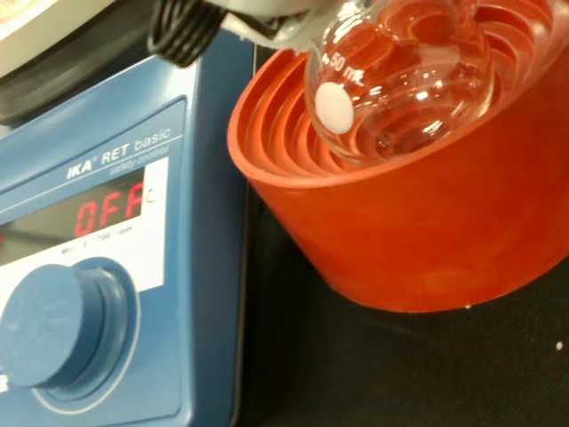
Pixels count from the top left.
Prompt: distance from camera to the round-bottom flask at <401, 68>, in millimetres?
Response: 137mm.

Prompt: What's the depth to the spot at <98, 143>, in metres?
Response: 0.175m.

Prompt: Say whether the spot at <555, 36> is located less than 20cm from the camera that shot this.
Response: Yep.

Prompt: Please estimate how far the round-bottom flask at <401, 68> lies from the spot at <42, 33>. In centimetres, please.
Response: 13.0cm.

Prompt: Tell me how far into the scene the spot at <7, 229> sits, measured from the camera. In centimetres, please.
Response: 18.1cm.

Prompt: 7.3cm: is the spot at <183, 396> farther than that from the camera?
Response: Yep.

